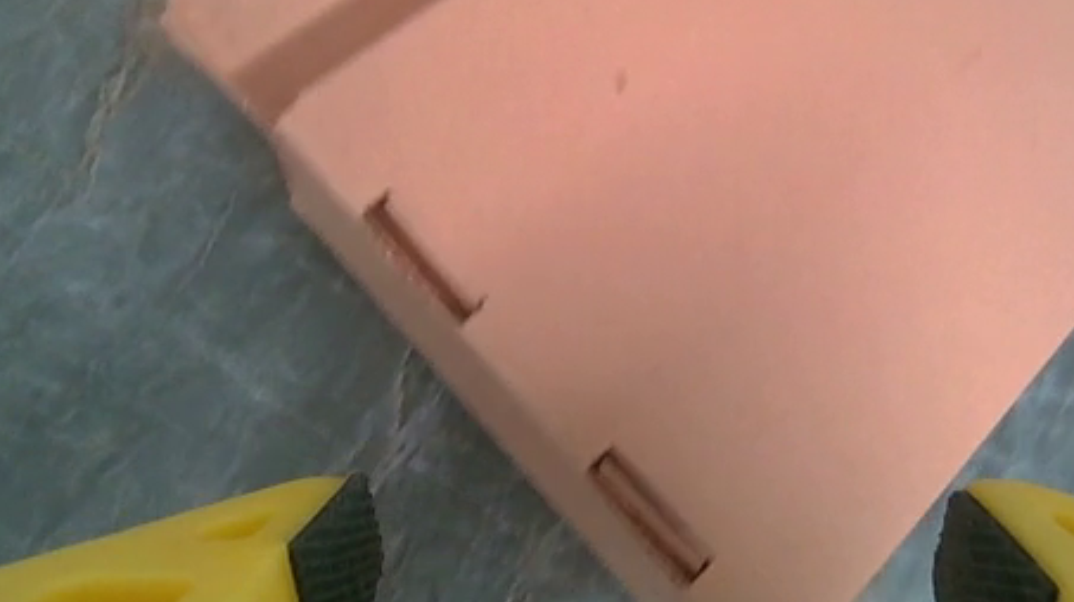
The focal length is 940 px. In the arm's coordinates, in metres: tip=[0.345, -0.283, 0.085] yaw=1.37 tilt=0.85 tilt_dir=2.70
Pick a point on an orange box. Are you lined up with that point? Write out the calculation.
Orange box: pixel (745, 86)
Going straight down, the gripper lands at: (601, 525)
Offset right in the picture ≈ 0.020 m
Offset up in the picture ≈ 0.062 m
Picture right, in the arm's axes = (cos(yaw), sin(yaw)) = (cos(1.37), sin(1.37)) = (0.199, 0.980)
Picture up, in the arm's axes = (-sin(yaw), cos(yaw)) = (-0.980, 0.199)
Move = offset right × picture right + offset up × picture up = 0.020 × (0.199, 0.980) + 0.062 × (-0.980, 0.199) = (-0.057, 0.032) m
Goal = tip + move = (0.345, -0.283) + (-0.057, 0.032) = (0.288, -0.251) m
Distance to move = √((-0.057)² + 0.032²) = 0.065 m
Lined up (within 0.02 m)? 0.065 ≥ 0.02, so no
